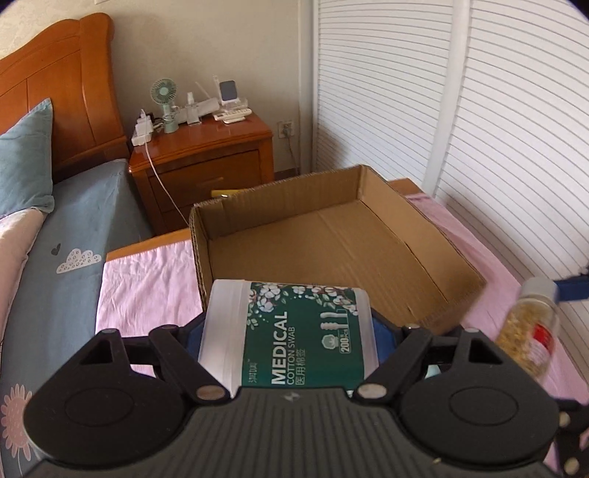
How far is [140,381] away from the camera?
5.9cm

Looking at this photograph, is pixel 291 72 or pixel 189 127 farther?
pixel 291 72

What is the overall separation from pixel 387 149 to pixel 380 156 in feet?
0.17

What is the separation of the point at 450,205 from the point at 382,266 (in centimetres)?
43.9

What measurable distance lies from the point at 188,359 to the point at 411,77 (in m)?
0.81

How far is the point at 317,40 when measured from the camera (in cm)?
93.3

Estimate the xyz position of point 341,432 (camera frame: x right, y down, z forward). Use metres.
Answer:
(0.010, 0.039, 0.047)

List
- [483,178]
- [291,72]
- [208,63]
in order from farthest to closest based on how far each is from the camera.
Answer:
[291,72], [208,63], [483,178]

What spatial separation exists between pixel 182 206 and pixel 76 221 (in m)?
0.39

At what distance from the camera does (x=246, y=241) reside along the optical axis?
361 millimetres

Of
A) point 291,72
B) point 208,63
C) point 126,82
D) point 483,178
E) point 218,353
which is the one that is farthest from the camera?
point 291,72

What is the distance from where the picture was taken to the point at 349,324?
4.69 inches

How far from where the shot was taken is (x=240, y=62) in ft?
3.14

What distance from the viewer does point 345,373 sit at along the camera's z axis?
0.10 m

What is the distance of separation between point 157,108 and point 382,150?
883 millimetres

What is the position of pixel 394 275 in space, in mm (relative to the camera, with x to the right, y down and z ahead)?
(120, 33, 303)

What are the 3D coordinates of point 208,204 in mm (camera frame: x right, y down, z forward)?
(-103, -53, 326)

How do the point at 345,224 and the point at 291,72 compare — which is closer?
the point at 345,224

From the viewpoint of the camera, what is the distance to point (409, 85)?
0.62 metres

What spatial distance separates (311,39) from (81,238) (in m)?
1.16

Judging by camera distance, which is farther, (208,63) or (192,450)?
(208,63)

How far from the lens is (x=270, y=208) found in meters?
0.37

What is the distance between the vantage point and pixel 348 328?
117 mm
